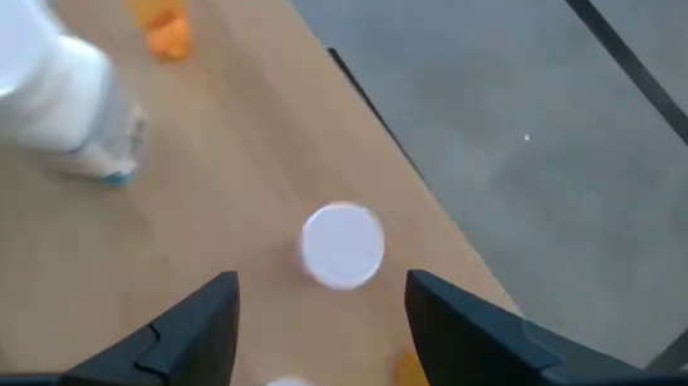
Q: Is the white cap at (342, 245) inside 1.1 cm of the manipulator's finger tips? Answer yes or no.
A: No.
